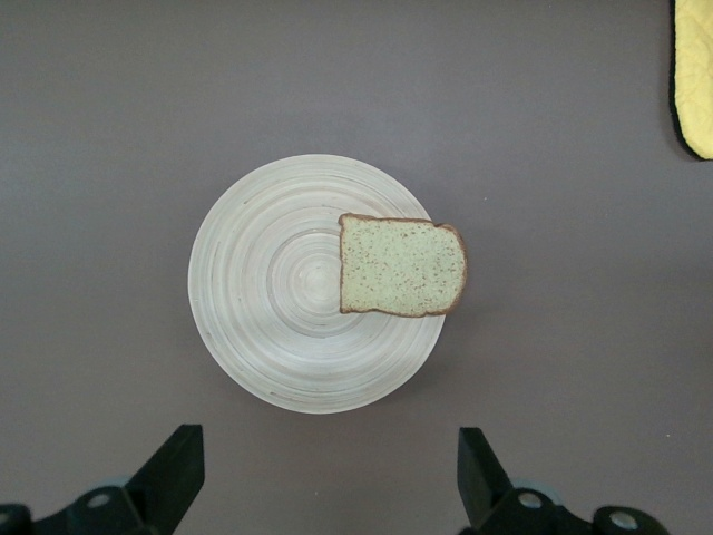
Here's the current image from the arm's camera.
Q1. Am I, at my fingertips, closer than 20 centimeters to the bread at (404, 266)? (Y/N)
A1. N.

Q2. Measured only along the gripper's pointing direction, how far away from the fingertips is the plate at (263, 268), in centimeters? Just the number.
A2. 35.5

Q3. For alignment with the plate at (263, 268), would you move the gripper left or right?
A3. left

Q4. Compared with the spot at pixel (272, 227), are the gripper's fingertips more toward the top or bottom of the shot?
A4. Bottom.

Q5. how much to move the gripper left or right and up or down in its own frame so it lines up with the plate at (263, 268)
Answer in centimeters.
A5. 10.5 left, 3.6 up

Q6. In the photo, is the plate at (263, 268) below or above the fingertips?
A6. Above.

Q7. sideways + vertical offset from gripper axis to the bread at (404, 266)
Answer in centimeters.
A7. 5.9 right, 4.1 up

